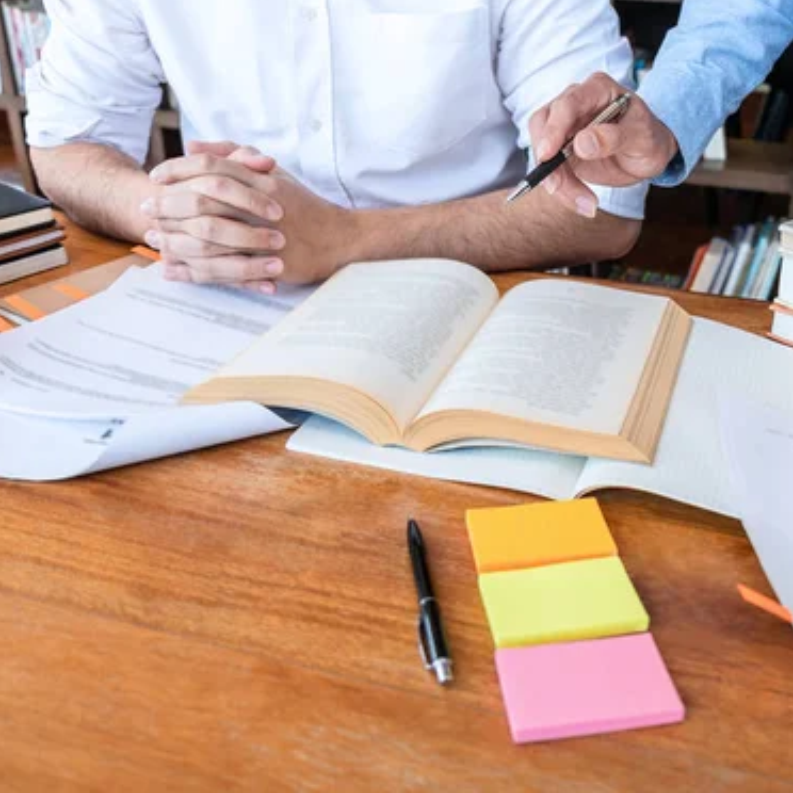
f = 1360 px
The camera is separated from the open book near (470, 363) by 85.6 cm.
Pixel (141, 499) and the open book near (470, 363) sit about 21.5 cm from each other.
Along the camera's viewing axis, the pink sticky note near (587, 687) is 64.7 cm out.
The actual distance between pixel (7, 248) and the pink sticky note near (587, 687) is close to 64.8 cm.
